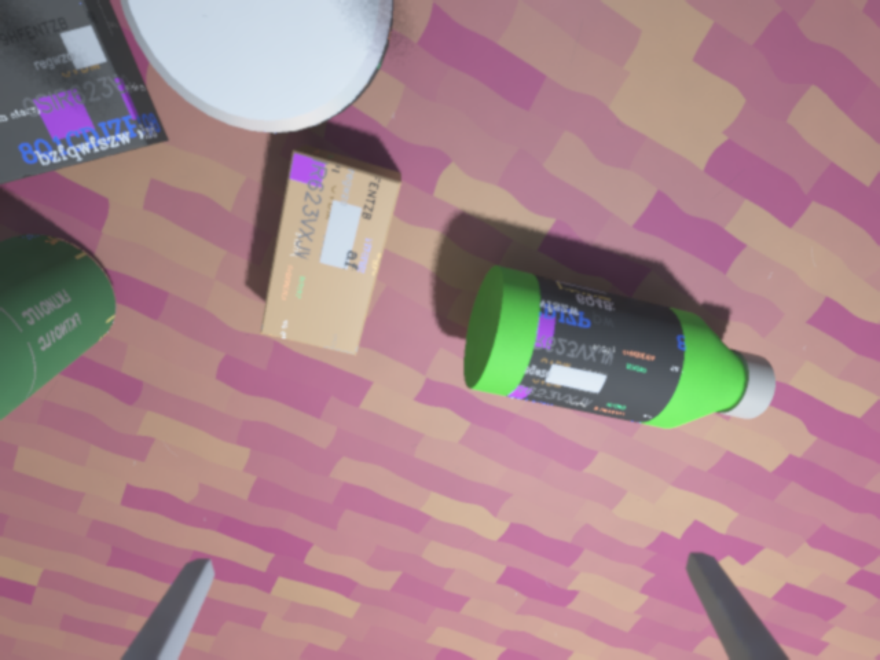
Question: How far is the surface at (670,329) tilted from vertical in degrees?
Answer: 32

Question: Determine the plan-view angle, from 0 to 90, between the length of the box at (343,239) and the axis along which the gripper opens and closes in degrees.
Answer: 72

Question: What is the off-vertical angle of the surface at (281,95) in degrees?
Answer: 90

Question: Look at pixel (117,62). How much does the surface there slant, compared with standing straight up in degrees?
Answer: 1

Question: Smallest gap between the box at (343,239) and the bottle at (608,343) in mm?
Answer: 47

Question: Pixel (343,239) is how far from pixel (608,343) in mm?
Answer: 110

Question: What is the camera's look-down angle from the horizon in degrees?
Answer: 66

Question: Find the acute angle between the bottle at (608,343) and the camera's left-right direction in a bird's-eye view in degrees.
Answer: 15

